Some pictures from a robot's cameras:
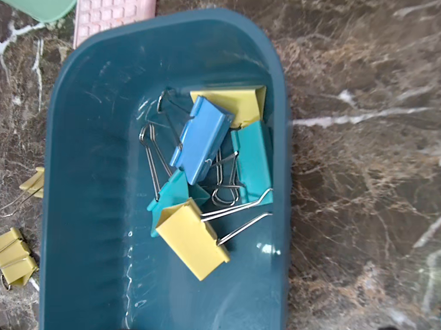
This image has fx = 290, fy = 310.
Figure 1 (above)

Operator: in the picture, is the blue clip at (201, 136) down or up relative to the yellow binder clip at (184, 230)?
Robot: Up
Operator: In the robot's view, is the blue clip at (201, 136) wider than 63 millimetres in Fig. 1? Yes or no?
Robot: No
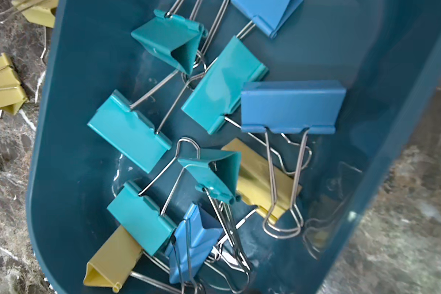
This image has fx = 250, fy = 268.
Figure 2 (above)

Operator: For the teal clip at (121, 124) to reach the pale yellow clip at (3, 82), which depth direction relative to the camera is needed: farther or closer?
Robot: Farther
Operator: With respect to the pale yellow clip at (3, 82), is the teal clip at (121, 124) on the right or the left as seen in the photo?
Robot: Right
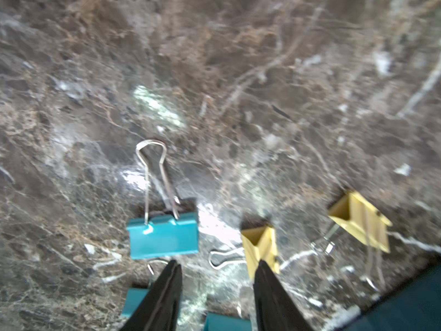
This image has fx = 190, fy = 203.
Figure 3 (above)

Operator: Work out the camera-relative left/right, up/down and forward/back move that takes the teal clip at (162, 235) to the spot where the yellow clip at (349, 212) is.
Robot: Right 139 millimetres, up 16 millimetres and forward 1 millimetre
